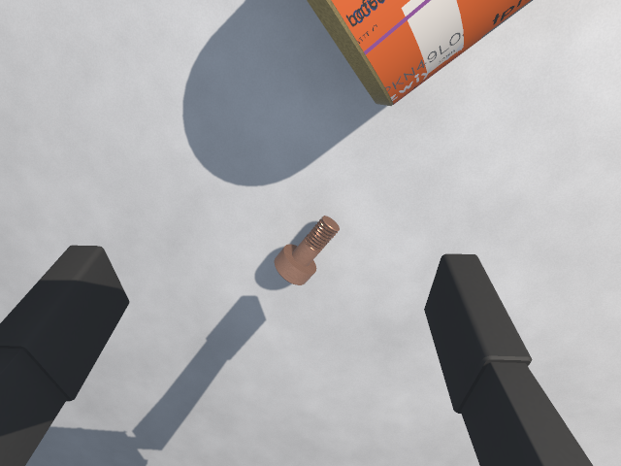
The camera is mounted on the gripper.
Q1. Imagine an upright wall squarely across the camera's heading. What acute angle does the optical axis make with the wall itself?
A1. 25°.

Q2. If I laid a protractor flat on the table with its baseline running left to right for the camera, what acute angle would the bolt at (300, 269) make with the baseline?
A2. 53°.

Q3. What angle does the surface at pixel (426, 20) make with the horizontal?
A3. 37°.

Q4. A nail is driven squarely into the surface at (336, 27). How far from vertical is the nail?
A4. 46°.

